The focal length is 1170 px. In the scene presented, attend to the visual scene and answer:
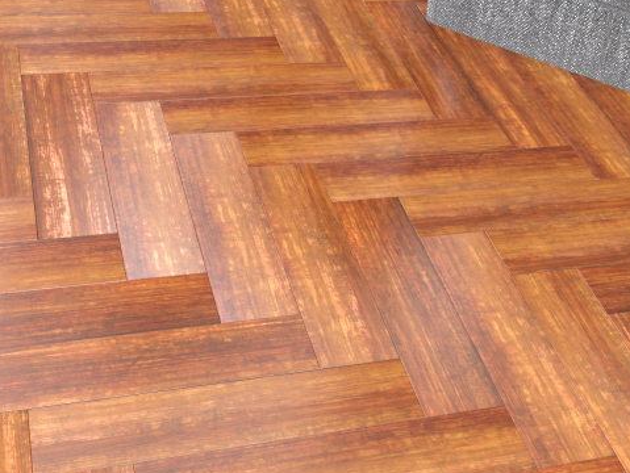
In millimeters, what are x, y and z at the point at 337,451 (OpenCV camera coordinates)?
(35, 317, 1756)

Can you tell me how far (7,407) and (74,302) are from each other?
9.7 inches

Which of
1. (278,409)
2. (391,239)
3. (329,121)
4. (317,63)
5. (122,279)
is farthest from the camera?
(317,63)

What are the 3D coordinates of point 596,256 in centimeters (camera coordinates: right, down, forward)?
(53, 4, 218)

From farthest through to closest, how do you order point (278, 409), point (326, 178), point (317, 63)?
point (317, 63) → point (326, 178) → point (278, 409)

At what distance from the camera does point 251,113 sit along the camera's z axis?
2.49 metres

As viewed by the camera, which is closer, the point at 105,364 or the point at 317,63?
the point at 105,364

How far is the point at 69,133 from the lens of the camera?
7.80 ft

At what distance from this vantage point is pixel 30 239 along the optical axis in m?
2.10

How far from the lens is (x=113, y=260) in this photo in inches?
81.6

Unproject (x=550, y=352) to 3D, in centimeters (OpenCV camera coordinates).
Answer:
(40, 20, 196)

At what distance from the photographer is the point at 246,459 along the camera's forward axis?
1.73 m

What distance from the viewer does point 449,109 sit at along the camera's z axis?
2.57m

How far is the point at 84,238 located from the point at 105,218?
67 millimetres

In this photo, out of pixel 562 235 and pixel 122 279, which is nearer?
pixel 122 279

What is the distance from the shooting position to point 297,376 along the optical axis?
1.88 m

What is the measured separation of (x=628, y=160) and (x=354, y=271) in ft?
2.44

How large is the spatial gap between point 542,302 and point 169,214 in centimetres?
70

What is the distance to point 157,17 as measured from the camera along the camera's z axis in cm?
280

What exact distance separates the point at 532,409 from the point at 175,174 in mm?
853

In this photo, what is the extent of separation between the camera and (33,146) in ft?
7.64

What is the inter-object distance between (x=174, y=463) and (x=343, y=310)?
0.43m

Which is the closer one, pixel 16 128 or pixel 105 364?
pixel 105 364
